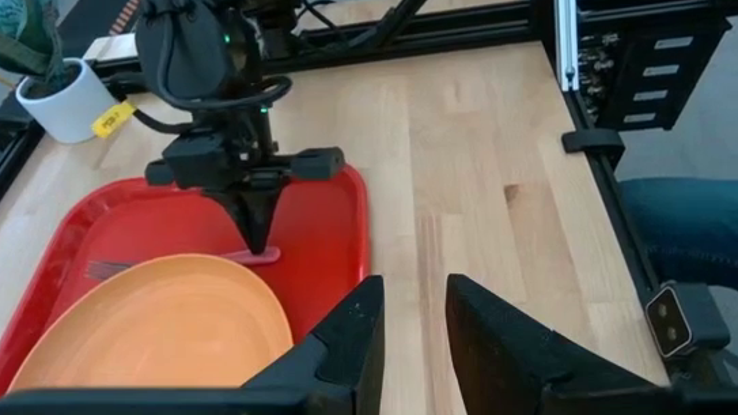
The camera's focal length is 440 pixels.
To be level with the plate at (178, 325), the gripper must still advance 258 mm.
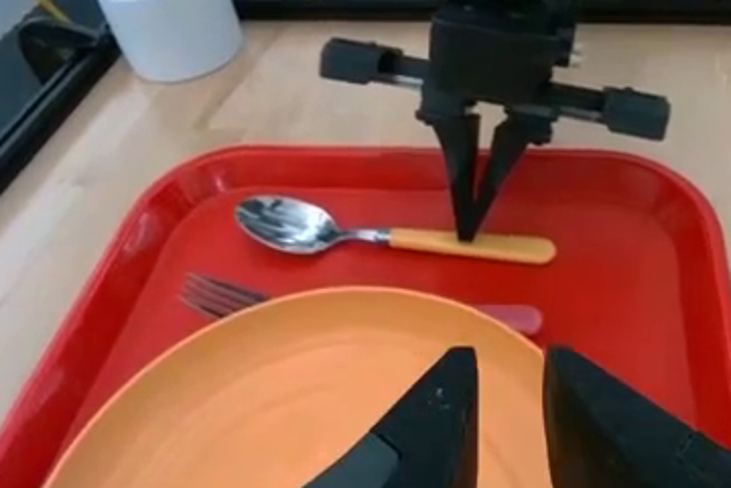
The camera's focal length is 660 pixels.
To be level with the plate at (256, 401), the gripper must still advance 185 mm.
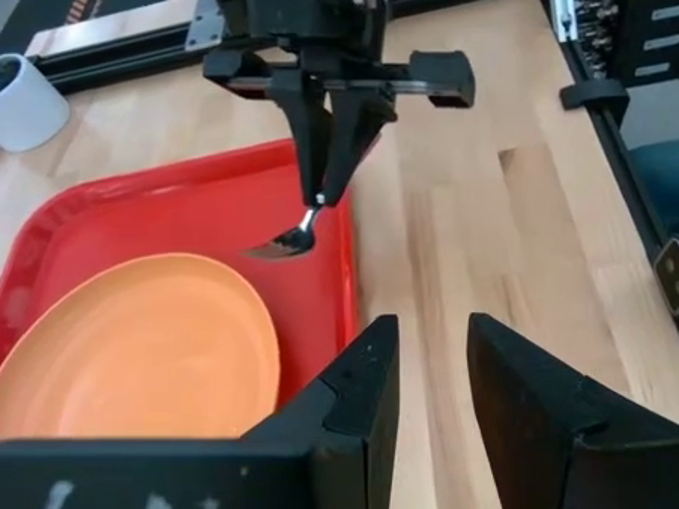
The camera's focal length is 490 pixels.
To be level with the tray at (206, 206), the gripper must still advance 387 mm.
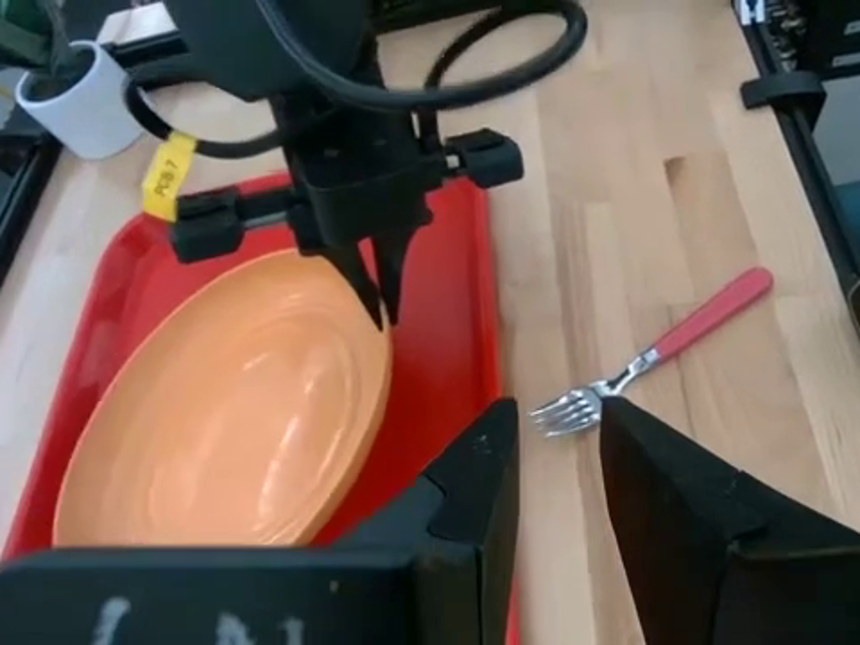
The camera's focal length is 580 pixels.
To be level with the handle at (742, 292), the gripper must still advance 274 mm.
